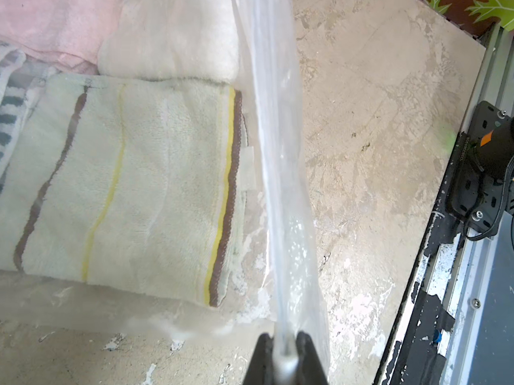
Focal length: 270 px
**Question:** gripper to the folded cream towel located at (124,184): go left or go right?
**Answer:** left

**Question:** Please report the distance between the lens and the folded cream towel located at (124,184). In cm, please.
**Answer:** 21.8 cm

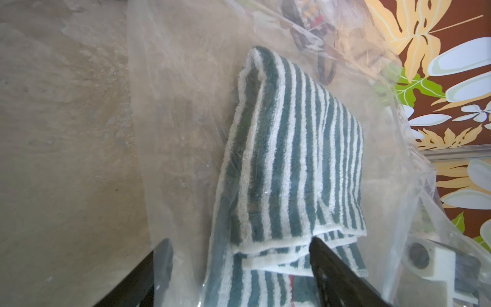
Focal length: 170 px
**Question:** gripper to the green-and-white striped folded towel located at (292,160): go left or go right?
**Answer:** right

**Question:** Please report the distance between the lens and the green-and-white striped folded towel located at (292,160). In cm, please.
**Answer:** 13.5 cm

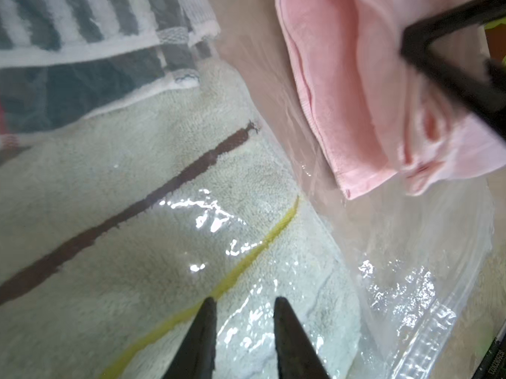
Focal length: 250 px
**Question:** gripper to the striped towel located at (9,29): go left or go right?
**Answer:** left

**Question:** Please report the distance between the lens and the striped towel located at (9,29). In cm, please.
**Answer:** 8.8 cm

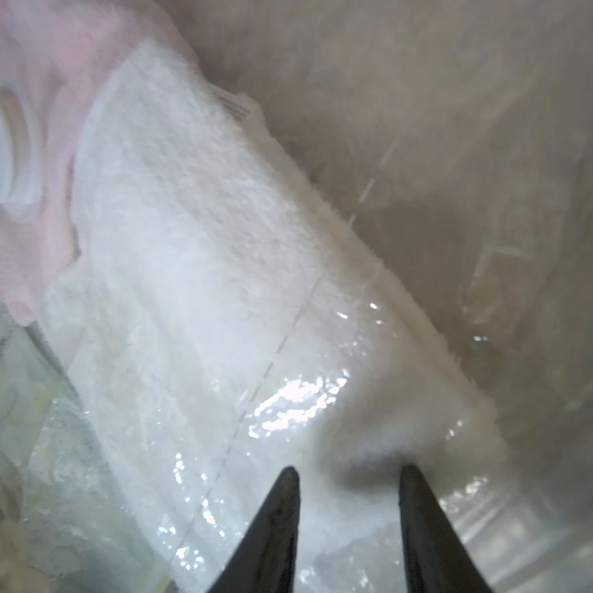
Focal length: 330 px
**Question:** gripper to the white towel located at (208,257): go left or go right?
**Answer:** left

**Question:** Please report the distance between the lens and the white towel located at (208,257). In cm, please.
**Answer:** 9.5 cm

